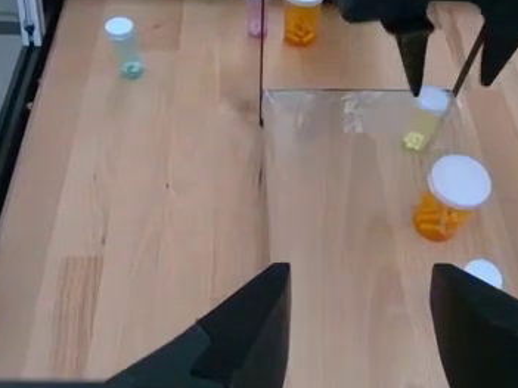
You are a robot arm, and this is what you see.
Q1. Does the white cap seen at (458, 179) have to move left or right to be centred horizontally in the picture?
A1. left

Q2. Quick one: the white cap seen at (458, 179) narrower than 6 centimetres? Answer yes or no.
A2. Yes

